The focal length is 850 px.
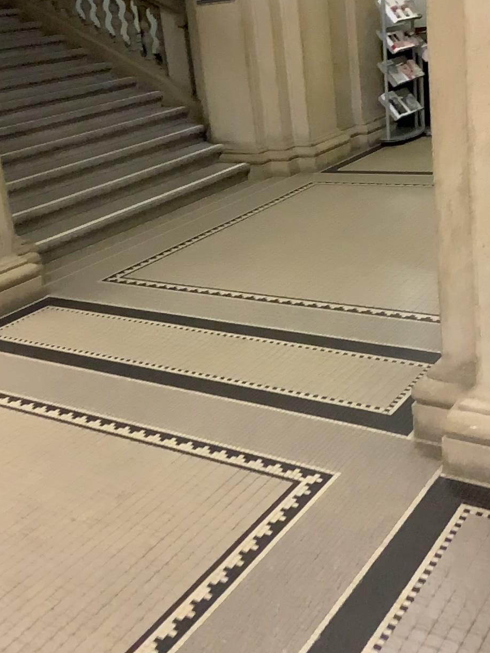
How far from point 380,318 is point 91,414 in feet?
4.95

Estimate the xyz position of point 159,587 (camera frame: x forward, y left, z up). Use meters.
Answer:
(2.53, 0.25, -0.75)

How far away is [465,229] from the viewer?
109 inches

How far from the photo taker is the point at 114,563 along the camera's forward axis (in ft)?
8.73

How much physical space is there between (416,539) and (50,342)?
245 cm

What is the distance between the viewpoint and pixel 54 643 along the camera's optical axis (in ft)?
7.77

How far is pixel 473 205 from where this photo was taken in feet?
8.68

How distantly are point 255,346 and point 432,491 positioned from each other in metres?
1.49

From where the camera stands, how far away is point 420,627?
2270 mm

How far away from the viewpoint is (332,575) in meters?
2.49

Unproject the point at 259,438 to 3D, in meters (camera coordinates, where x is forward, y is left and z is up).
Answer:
(3.29, -0.06, -0.42)

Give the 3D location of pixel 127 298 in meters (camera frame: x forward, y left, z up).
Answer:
(5.00, 0.69, 0.17)

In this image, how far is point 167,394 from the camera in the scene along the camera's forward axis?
12.3 ft

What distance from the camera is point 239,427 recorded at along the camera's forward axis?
134 inches

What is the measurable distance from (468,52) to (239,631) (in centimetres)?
177

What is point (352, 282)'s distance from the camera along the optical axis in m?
4.68
